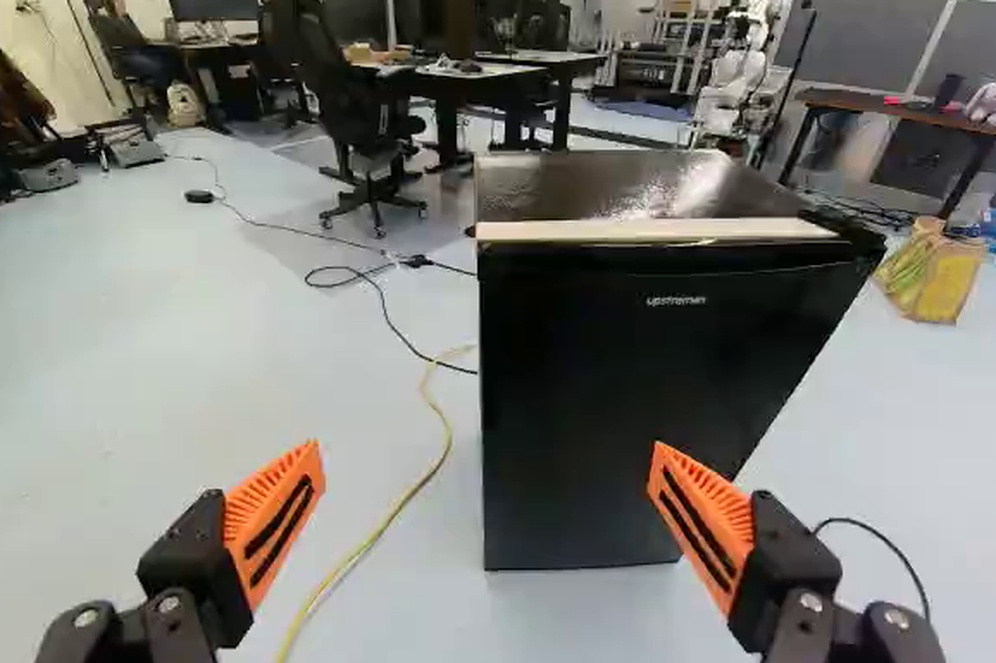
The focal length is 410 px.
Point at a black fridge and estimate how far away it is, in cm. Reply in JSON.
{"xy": [664, 291], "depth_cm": 47.5}
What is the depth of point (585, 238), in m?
0.47
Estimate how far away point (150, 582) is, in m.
0.11
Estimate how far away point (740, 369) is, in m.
0.56
